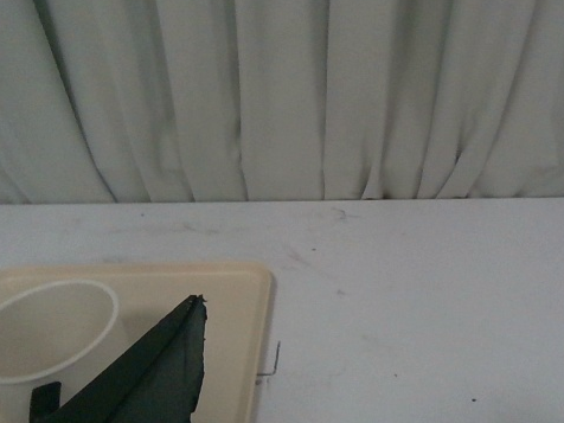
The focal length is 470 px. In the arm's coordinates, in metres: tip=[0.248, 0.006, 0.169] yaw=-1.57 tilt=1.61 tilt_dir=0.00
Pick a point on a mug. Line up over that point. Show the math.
Mug: pixel (38, 334)
Where the gripper would land: below the picture
Offset right in the picture ≈ -0.248 m
Offset up in the picture ≈ 0.194 m
Picture right, in the arm's axes = (cos(yaw), sin(yaw)) = (cos(-1.57), sin(-1.57)) = (0.001, -1.000)
Picture up, in the arm's axes = (-sin(yaw), cos(yaw)) = (1.000, 0.001)
Move = offset right × picture right + offset up × picture up = -0.248 × (0.001, -1.000) + 0.194 × (1.000, 0.001) = (0.194, 0.248) m
New position = tip + move = (0.248, 0.006) + (0.194, 0.248) = (0.442, 0.254) m
Distance to move = √(0.194² + 0.248²) = 0.315 m
Lined up before the move (within 0.02 m)? 0.315 ≥ 0.02, so no
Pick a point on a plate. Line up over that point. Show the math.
Plate: pixel (239, 377)
Where the gripper would land: below the picture
Offset right in the picture ≈ -0.096 m
Offset up in the picture ≈ 0.196 m
Picture right, in the arm's axes = (cos(yaw), sin(yaw)) = (cos(-1.57), sin(-1.57)) = (0.001, -1.000)
Picture up, in the arm's axes = (-sin(yaw), cos(yaw)) = (1.000, 0.001)
Move = offset right × picture right + offset up × picture up = -0.096 × (0.001, -1.000) + 0.196 × (1.000, 0.001) = (0.196, 0.096) m
New position = tip + move = (0.248, 0.006) + (0.196, 0.096) = (0.444, 0.102) m
Distance to move = √(0.196² + 0.096²) = 0.218 m
Lined up before the move (within 0.02 m)? 0.218 ≥ 0.02, so no
